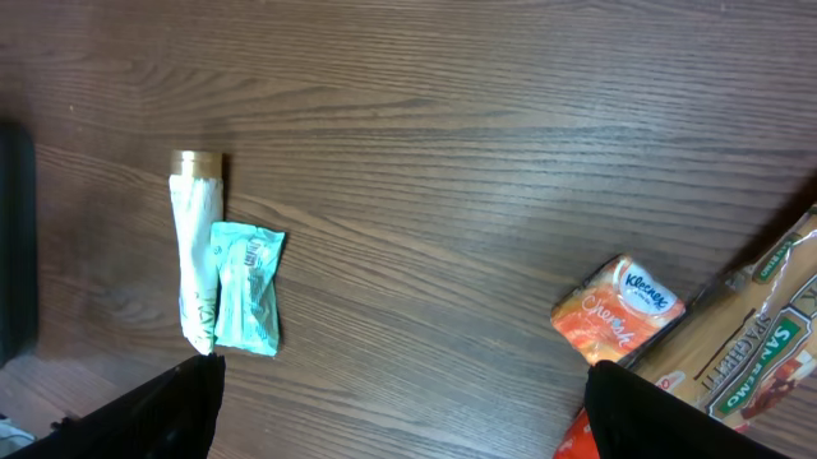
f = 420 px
> Is the gold cap near 197,165 most distant from the left or right edge of the photo?
Right
> If you index the photo as a matrix with rows counted from the top, does the teal packet near 245,244 sit in a later row than the gold cap near 197,165?
Yes
> If objects in the photo were listed from top to bottom, which of the teal packet near 245,244 or the gold cap near 197,165 would come earlier?
The gold cap
> Stitching this image onto the right end of a panorama, would the gold cap near 197,165 sit nearer the stitch line than the far edge?
Yes
